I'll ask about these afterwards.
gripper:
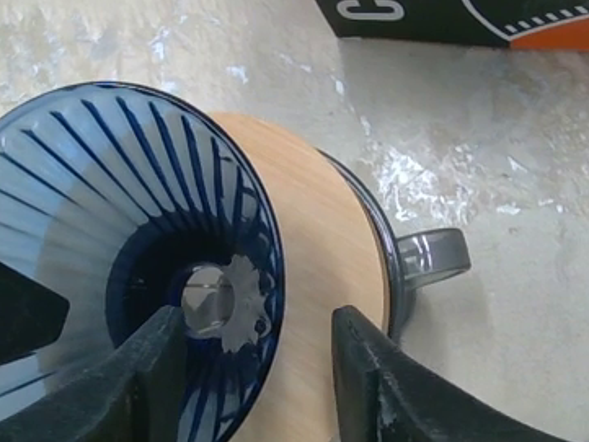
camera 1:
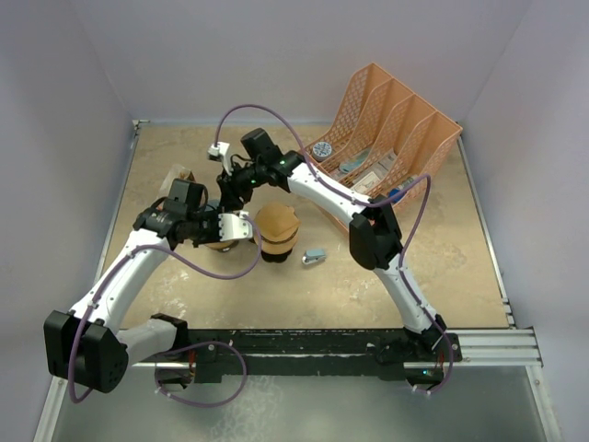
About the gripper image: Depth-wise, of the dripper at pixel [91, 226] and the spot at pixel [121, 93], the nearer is the spot at pixel [121, 93].
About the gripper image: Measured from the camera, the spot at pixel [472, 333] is 262 mm away.
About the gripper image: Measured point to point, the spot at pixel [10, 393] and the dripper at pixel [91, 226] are 52 mm apart.
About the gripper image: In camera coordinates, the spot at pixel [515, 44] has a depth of 272 mm.
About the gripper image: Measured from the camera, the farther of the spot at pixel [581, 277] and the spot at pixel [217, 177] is the spot at pixel [581, 277].
